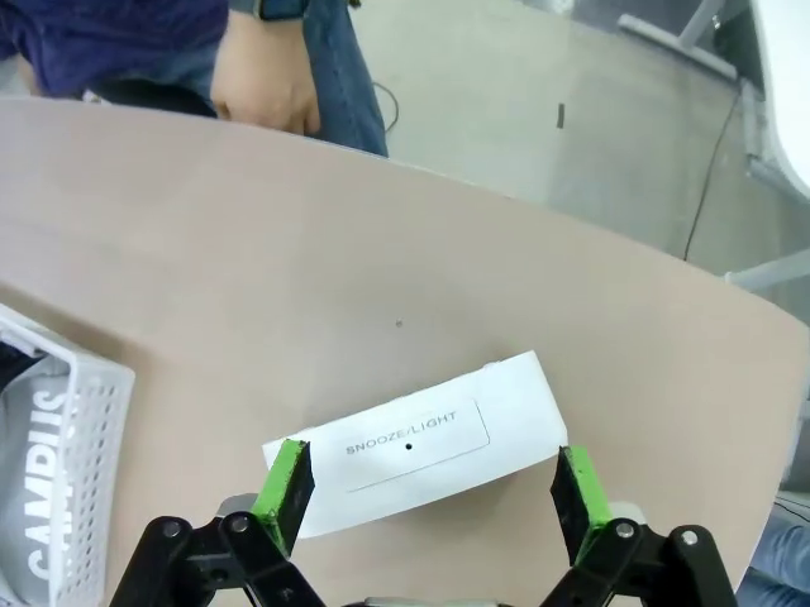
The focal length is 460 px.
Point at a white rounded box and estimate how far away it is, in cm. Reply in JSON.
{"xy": [418, 445], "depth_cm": 18.4}
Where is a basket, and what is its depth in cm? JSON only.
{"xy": [93, 419], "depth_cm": 21.8}
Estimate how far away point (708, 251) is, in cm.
109.7
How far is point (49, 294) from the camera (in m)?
0.276
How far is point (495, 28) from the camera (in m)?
1.203
